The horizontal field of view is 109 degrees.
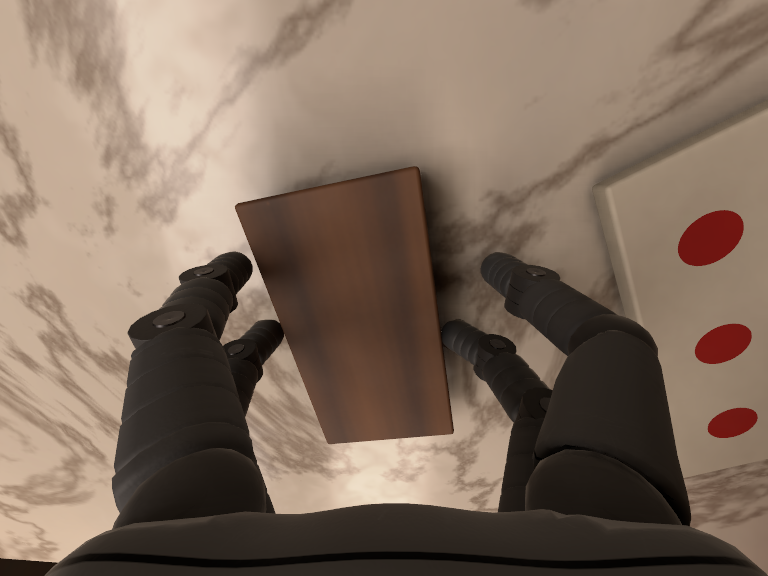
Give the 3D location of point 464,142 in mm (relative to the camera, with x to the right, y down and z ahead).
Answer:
(37, -67, 126)

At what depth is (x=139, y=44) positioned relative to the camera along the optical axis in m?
0.119

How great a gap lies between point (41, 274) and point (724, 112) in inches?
14.34

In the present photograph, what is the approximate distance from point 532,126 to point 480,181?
0.099ft

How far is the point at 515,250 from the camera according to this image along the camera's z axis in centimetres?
14.5

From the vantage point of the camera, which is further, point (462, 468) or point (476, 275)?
point (462, 468)

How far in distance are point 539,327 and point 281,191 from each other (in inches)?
5.14

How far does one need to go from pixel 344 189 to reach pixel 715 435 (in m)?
0.268

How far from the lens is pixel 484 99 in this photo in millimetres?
119

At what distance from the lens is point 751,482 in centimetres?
20.4

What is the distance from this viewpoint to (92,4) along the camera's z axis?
0.374 ft

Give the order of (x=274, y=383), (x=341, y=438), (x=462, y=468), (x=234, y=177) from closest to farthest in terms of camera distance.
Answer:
(x=234, y=177), (x=341, y=438), (x=274, y=383), (x=462, y=468)

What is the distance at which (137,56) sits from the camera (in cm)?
12.0

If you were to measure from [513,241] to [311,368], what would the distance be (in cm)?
12.7

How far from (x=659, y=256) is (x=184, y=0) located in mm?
236

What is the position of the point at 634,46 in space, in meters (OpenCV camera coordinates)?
(0.100, -0.096, 0.109)

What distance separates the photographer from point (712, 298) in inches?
5.39

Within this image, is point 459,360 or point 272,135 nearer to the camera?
point 272,135

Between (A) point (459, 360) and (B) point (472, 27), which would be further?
(A) point (459, 360)

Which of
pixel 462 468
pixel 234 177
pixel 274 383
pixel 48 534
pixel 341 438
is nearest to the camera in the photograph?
pixel 234 177

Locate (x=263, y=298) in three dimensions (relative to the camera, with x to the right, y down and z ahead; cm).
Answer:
(-7.3, 0.6, 16.6)

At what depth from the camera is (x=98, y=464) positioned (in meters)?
0.243

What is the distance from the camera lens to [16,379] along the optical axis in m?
0.206
